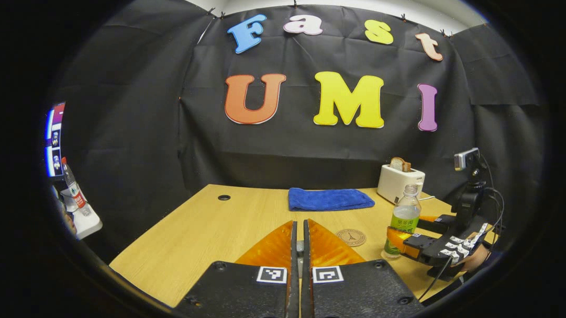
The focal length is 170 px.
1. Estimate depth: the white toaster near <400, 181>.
~519 mm
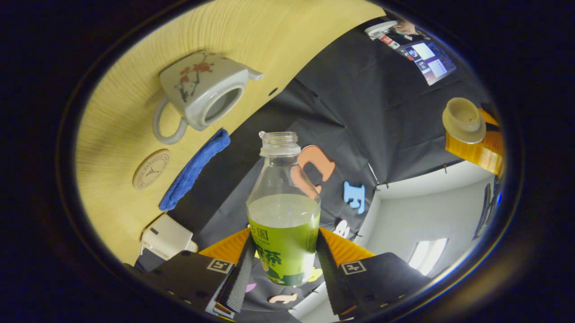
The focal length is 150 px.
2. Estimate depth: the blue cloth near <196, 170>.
~402 mm
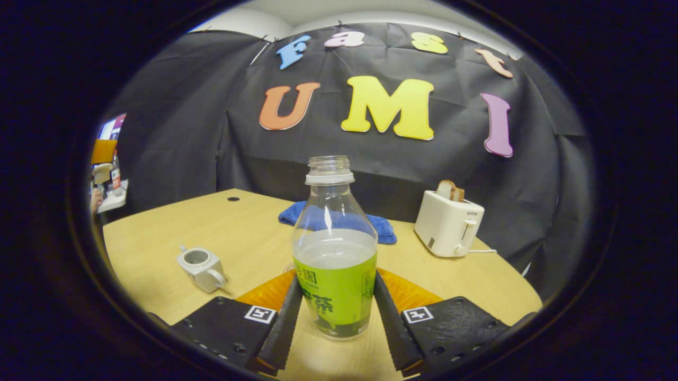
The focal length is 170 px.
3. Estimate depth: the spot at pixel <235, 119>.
~852 mm
